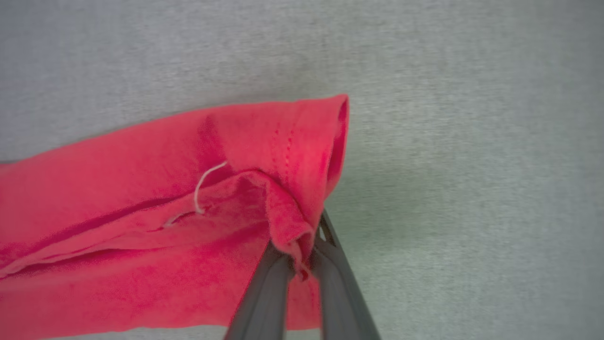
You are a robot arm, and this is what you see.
### Depth of the point at x=60, y=219 from the viewer? Give it in mm. No need to be exact. Number only.
146

### The point at x=402, y=223 — depth? Give it in mm. No need to be exact. Number only.
145

### What's the distance from my viewpoint to the point at x=63, y=127? Give it in mm. No need to be exact. Number only.
150

### Roughly how far is the point at x=60, y=219 from the point at x=402, y=223 in the actual scene? Give it in mm. No need to be exact. Number only.
222

### distance from camera to the point at x=438, y=125? Give it in mm. No need to be exact. Number only.
138

